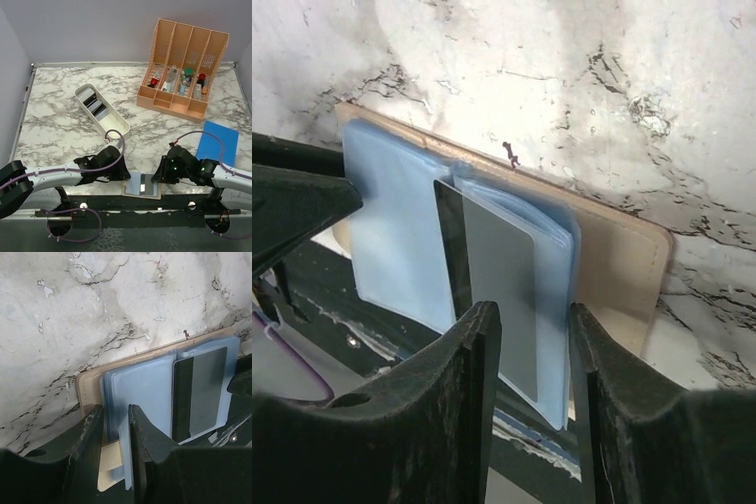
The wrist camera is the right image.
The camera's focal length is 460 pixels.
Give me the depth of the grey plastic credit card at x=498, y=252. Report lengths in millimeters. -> 163 millimeters
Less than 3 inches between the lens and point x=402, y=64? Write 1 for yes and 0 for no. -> 0
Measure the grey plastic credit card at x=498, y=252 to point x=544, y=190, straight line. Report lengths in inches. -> 1.1 inches
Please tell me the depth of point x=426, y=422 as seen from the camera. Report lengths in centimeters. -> 6.4 centimeters
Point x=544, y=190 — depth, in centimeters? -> 15.3 centimeters
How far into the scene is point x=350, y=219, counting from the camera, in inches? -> 8.6 inches
